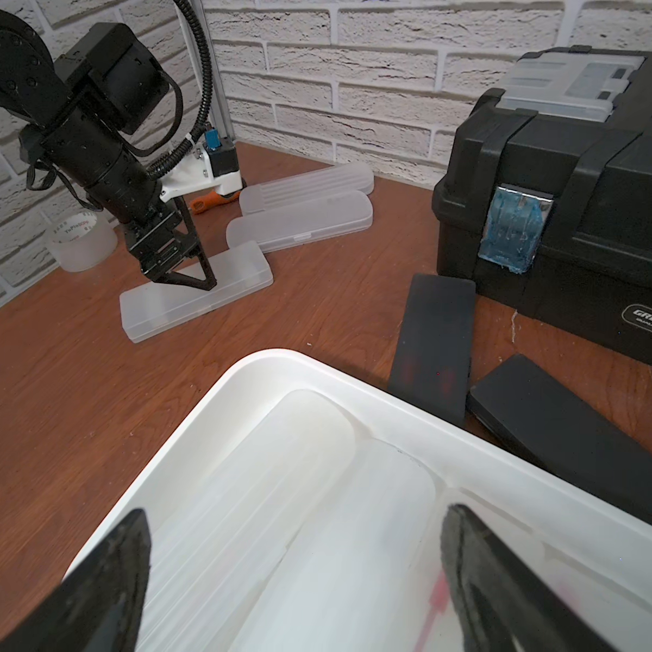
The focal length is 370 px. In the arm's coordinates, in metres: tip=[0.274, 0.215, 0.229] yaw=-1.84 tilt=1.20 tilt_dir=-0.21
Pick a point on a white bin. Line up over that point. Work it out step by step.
White bin: at (265, 362)
Spot straight below the gripper: (340, 618)
Error right in the image ≈ -0.055 m
Error up in the image ≈ 0.167 m
Image right, in the arm's axes = (cos(yaw), sin(yaw)) = (cos(-1.84), sin(-1.84)) = (-0.266, -0.964)
Image up, in the arm's axes = (-sin(yaw), cos(yaw)) = (0.964, -0.266)
Move = error right × image right + error up × image up = -0.055 × (-0.266, -0.964) + 0.167 × (0.964, -0.266) = (0.176, 0.009) m
Goal = tip + move = (0.274, 0.215) + (0.176, 0.009) = (0.450, 0.224) m
Distance to move = √(0.176² + 0.009²) = 0.176 m
Lined up already (within 0.02 m)? 0.176 ≥ 0.02, so no
